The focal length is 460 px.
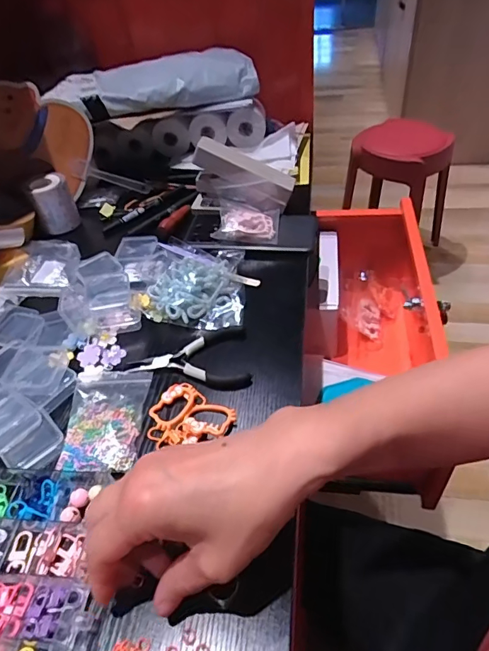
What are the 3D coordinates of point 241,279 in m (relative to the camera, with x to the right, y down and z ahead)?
(-0.003, -0.051, 0.508)

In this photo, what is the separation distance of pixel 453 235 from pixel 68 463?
1605 mm

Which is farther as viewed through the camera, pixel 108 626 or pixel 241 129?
pixel 241 129

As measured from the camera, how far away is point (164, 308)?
0.47 meters

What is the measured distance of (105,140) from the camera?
2.242 feet

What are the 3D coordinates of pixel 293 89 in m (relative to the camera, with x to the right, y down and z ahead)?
(0.089, -0.431, 0.831)

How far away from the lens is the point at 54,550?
317 mm

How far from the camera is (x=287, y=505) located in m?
0.24

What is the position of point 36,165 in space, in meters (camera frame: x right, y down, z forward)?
(-0.276, -0.212, 0.606)

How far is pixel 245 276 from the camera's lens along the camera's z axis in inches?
20.02

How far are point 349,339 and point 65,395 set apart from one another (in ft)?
1.30

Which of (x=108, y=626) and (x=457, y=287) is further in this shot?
(x=457, y=287)

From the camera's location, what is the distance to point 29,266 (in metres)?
0.52

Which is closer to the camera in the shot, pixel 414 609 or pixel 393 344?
pixel 414 609

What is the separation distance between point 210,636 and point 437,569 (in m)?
0.34

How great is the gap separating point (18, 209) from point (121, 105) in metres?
0.19

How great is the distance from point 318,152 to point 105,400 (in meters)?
1.89

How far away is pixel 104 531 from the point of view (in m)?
0.25

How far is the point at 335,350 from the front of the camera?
2.099ft

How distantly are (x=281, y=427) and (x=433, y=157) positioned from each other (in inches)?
47.45

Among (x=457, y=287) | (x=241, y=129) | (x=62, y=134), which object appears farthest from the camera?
(x=457, y=287)

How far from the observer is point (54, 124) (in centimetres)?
58.8

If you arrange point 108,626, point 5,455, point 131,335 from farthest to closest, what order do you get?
point 131,335, point 5,455, point 108,626
